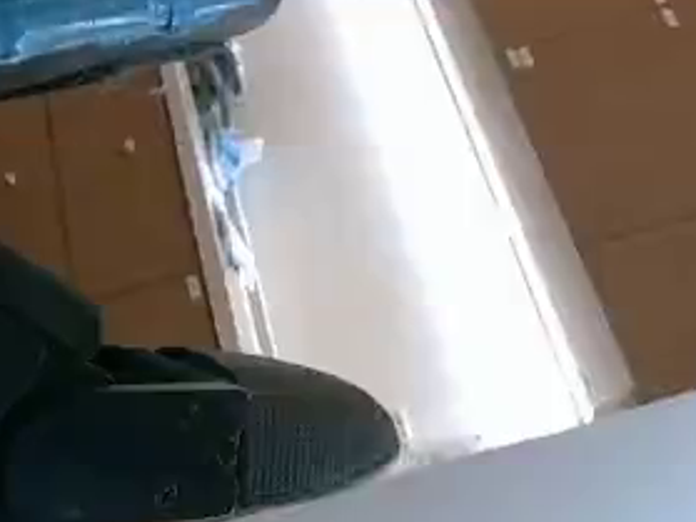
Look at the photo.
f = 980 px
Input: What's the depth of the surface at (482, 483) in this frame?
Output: I'd say 102.6 cm.
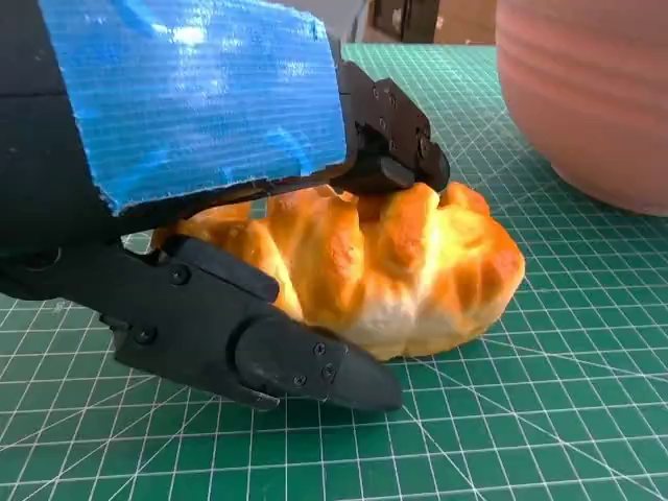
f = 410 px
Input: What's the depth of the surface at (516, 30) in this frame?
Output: I'd say 17.6 cm.
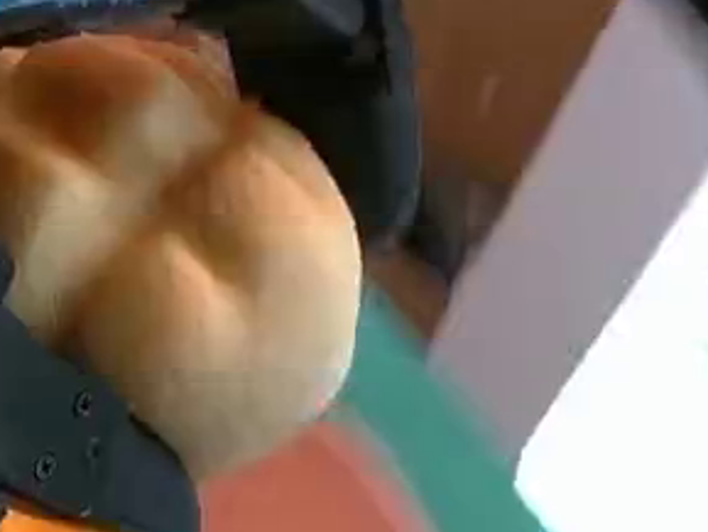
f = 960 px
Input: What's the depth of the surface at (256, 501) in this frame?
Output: I'd say 29.3 cm.
